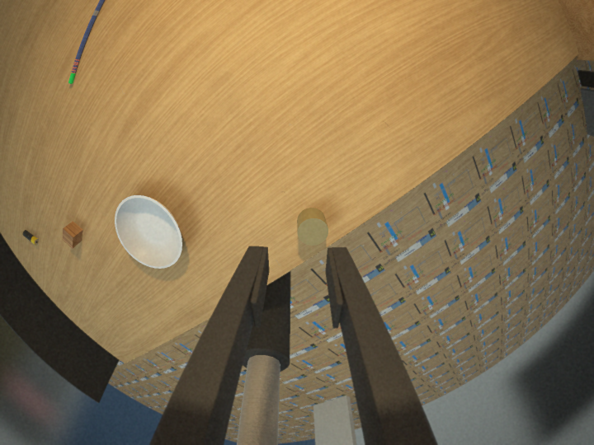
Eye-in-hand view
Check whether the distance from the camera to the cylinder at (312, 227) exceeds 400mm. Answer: Nope.
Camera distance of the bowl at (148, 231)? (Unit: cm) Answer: 26.4cm.
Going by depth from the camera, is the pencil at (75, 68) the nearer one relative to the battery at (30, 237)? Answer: Yep.
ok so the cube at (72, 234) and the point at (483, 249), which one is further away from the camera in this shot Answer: The point at (483, 249).
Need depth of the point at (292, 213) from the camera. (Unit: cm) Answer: 26.0cm.
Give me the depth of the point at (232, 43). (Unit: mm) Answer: 179mm.
